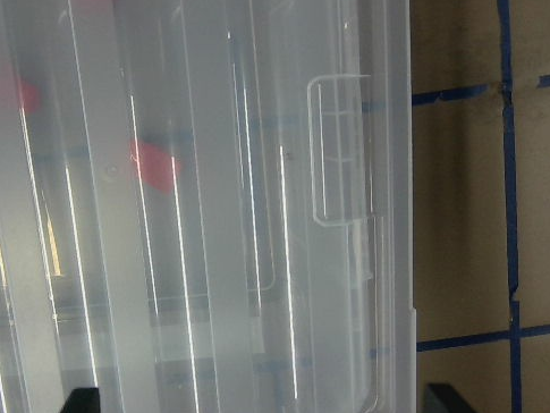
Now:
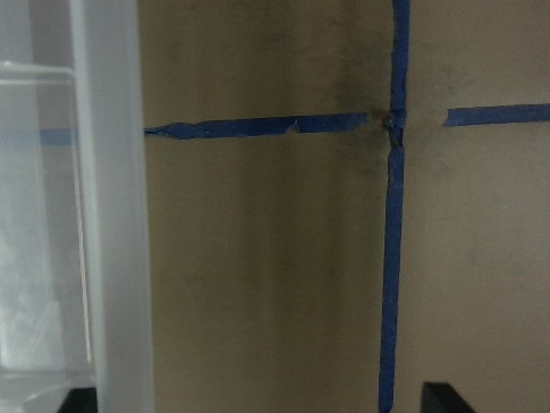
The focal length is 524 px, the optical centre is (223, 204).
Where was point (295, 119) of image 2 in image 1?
[441, 92]
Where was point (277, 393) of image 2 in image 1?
[438, 281]
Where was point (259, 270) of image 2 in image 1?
[422, 195]
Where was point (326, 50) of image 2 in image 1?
[458, 46]
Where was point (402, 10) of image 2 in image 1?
[504, 17]
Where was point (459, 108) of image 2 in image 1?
[547, 75]
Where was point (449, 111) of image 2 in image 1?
[540, 78]
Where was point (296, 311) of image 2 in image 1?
[448, 221]
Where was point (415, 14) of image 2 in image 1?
[513, 18]
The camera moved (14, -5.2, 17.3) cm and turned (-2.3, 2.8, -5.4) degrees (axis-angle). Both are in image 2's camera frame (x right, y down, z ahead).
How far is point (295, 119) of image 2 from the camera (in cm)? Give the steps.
In image 1: (441, 92)
Lens distortion: small
With the camera's turn undone = (441, 92) rotated by (2.3, -2.8, 5.4) degrees = (424, 92)
Parallax in x = 424 - 295 = 129 px
Pixels from centre = 424 - 223 = 201 px
Depth = (focal length * move right - pixels from centre * move ahead) / parallax = (524 * 14 - 201 * 17.3) / 129 = (7336 - 3477.3) / 129 = 3858.7 / 129 = 29.9 cm
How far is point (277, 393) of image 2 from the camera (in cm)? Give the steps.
In image 1: (438, 281)
Lens distortion: small
With the camera's turn undone = (438, 281) rotated by (2.3, -2.8, 5.4) degrees = (401, 277)
Parallax in x = 401 - 277 = 124 px
Pixels from centre = 401 - 223 = 178 px
Depth = (focal length * move right - pixels from centre * move ahead) / parallax = (524 * 14 - 178 * 17.3) / 124 = (7336 - 3079.4) / 124 = 4256.6 / 124 = 34.3 cm
